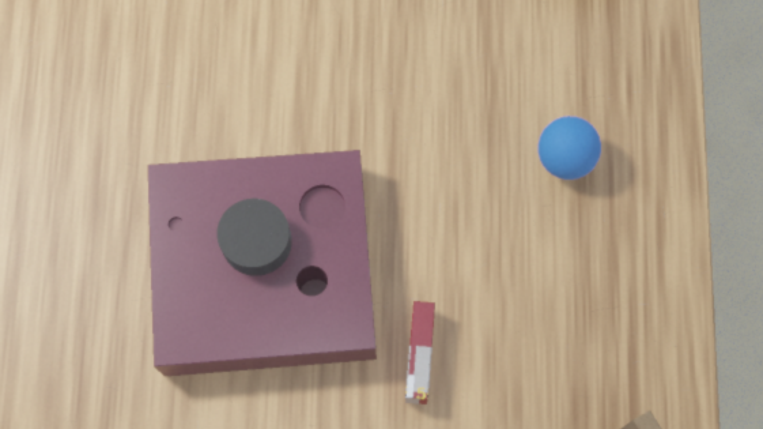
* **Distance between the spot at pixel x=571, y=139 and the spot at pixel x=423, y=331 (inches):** 6
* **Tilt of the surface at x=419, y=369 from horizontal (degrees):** 0
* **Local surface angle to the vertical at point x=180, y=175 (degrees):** 90
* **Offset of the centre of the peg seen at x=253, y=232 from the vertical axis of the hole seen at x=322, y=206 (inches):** 2
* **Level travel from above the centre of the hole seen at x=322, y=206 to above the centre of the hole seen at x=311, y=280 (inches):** 2
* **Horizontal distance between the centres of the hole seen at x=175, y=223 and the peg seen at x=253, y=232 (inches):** 2
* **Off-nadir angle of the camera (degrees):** 19
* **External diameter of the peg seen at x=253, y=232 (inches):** 2
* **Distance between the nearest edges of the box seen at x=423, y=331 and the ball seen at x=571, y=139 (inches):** 5
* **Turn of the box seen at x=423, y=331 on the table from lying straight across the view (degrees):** 85
